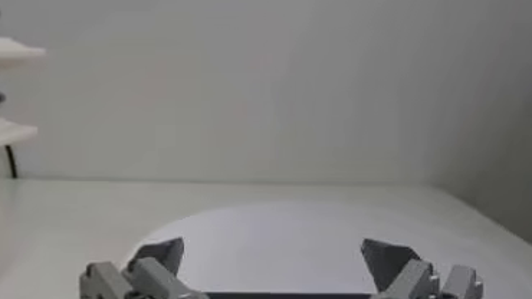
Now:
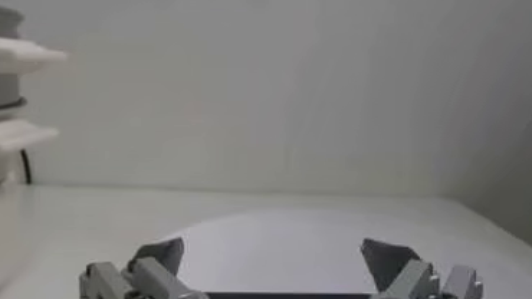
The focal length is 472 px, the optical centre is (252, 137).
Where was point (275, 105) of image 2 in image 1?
[262, 97]
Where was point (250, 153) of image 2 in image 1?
[238, 144]
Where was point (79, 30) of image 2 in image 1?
[63, 23]
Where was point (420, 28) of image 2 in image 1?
[407, 17]
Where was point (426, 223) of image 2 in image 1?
[412, 213]
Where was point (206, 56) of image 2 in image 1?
[192, 48]
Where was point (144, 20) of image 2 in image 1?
[128, 12]
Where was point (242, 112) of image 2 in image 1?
[229, 104]
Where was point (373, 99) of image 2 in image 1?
[360, 90]
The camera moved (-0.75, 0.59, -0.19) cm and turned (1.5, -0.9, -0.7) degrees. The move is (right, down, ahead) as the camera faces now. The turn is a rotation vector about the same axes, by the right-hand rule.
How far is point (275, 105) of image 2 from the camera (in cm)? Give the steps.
Match in image 1: (262, 97)
Lens distortion: small
Corrected for the turn = (262, 97) rotated by (-1.5, 0.9, 0.7) degrees = (270, 110)
Shift in x = 270 - 275 = -5 px, too small to triangulate
Depth by eye ≈ 67.9 cm
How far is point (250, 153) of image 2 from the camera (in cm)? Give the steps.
Match in image 1: (238, 144)
Lens distortion: small
Corrected for the turn = (238, 144) rotated by (-1.5, 0.9, 0.7) degrees = (245, 156)
Shift in x = 245 - 250 = -5 px, too small to triangulate
Depth by eye ≈ 69.1 cm
